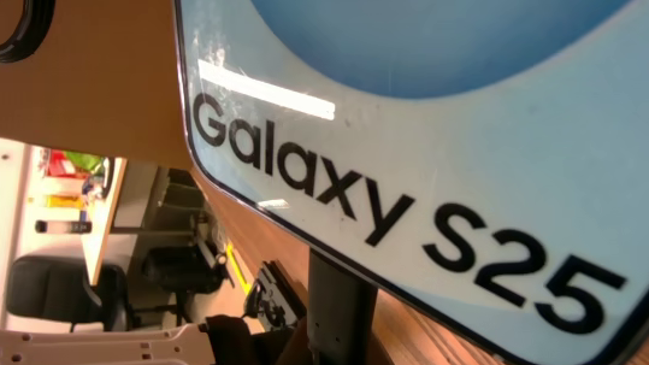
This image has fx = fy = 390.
I'd like to know which is nearer the camera: pixel (267,90) or pixel (395,313).
Pixel (267,90)

Say the depth of pixel (62,286).
Approx. 214.4 cm

Pixel (10,169) vs pixel (627,147): is the first one nearer the camera? (Y/N)
N

I need the actual distance from pixel (627,147) to pixel (267,90), not the on-screen one.
Approx. 3.8 cm

Range to pixel (207,147)?
Approx. 6.3 cm

